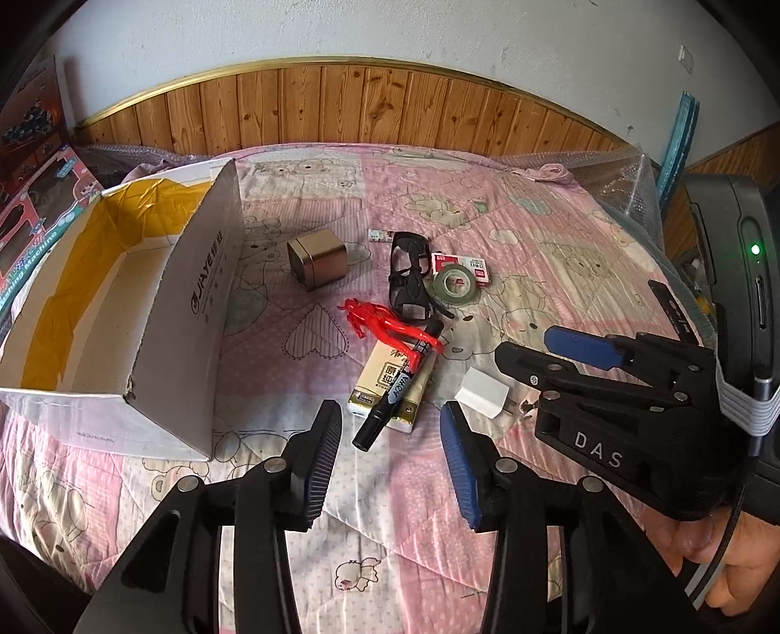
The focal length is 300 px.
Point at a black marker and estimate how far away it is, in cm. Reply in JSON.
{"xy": [380, 414], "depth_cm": 21.0}
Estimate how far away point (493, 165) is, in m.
0.653
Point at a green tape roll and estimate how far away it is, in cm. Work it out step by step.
Pixel: (453, 293)
Edges: (439, 272), (473, 300)
Apparent size = √((473 − 439)² + (300 − 272)²) = 44 px
Real size ≈ 5.1 cm
Depth = focal length × real size / apparent size = 300 × 5.1 / 44 = 34.8 cm
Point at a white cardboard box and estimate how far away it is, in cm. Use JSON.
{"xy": [136, 322], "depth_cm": 26.2}
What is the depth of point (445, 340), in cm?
30.5
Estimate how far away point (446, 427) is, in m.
0.113
